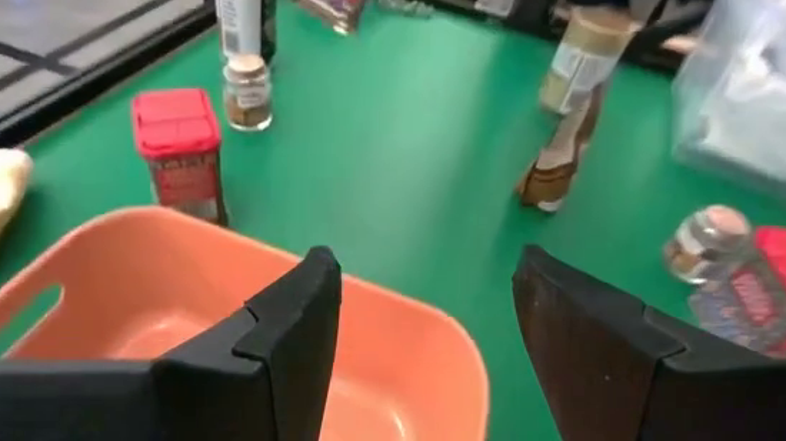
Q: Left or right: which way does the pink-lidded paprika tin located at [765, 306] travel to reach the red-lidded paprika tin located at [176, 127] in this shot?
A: left
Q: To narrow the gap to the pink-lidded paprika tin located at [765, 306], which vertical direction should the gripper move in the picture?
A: down
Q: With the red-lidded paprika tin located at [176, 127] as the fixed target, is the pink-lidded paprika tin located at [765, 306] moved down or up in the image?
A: up
